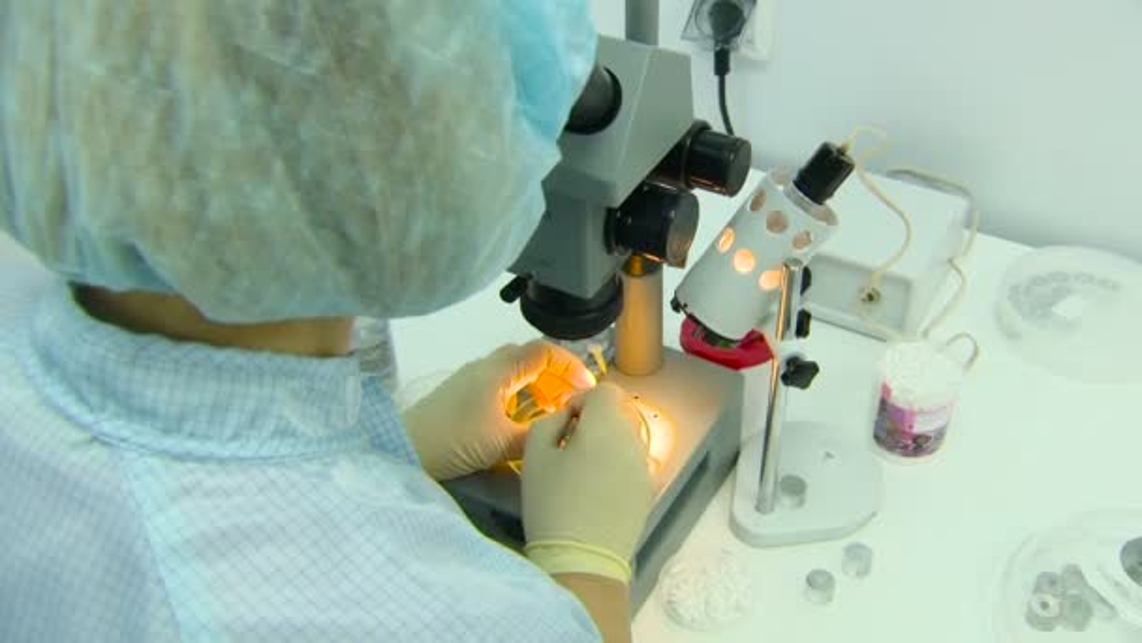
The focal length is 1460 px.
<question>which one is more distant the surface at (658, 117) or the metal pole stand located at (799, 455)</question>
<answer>the metal pole stand located at (799, 455)</answer>
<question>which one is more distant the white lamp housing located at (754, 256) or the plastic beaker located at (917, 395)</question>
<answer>the plastic beaker</answer>
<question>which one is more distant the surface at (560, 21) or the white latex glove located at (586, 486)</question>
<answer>the white latex glove located at (586, 486)</answer>
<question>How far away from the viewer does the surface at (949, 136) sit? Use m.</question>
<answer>about 1.317m</answer>
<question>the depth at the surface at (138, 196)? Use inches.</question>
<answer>about 27.1in</answer>
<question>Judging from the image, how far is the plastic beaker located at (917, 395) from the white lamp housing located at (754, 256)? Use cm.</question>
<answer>about 22.5cm</answer>
